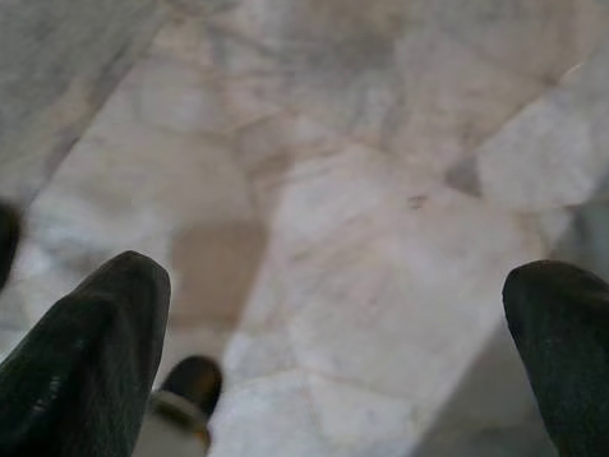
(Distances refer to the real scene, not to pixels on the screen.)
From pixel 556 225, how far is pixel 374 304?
0.899 feet

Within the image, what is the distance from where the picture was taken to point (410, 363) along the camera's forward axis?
66.7cm

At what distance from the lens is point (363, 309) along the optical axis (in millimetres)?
668

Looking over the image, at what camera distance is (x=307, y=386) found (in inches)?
25.52

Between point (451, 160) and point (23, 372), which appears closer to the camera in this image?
point (23, 372)

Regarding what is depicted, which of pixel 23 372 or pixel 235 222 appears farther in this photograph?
pixel 235 222

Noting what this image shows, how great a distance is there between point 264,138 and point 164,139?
12.8 centimetres

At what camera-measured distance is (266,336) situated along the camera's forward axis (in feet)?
2.136

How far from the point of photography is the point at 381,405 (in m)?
0.657

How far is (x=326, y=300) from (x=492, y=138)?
12.35 inches

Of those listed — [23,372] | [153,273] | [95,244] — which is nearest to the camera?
[23,372]

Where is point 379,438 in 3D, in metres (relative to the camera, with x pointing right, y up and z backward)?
(0.095, -0.266, -0.651)

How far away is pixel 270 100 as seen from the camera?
0.682 metres

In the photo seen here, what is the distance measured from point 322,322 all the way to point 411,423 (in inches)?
6.77

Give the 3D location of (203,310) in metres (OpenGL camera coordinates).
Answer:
(-0.126, -0.104, -0.647)

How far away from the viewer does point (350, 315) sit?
66.6 centimetres

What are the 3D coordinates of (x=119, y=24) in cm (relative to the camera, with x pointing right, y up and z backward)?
(-23.7, 26.0, -66.9)

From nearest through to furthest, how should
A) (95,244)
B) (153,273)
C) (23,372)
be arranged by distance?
(23,372) < (153,273) < (95,244)

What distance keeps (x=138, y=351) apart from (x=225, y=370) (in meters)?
0.584

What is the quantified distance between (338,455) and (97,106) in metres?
0.530

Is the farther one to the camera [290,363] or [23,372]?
[290,363]

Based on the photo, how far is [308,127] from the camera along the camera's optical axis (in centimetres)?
68.5

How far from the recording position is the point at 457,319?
0.680 m
